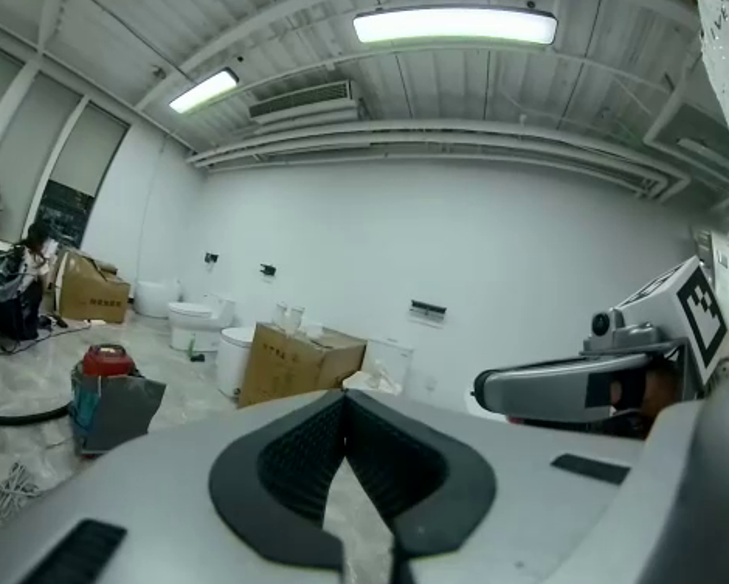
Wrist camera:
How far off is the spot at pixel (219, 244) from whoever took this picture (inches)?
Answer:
The depth is 113.1 in.
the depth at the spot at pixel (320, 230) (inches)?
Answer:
Roughly 93.7 in from the viewpoint.
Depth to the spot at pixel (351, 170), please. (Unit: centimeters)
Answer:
Looks like 235.8 cm.
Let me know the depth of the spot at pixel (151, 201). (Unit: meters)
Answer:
The spot at pixel (151, 201) sits about 2.549 m away.
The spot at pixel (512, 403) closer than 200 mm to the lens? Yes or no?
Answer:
Yes.
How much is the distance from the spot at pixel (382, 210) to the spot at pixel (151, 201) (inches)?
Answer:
I get 135.6 in.
